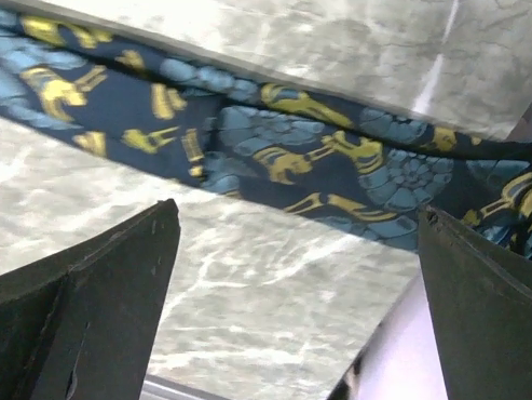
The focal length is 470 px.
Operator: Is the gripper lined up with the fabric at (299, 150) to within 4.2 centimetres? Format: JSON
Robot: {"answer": true}
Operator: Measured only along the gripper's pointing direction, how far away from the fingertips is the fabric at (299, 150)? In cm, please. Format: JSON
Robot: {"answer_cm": 4.9}
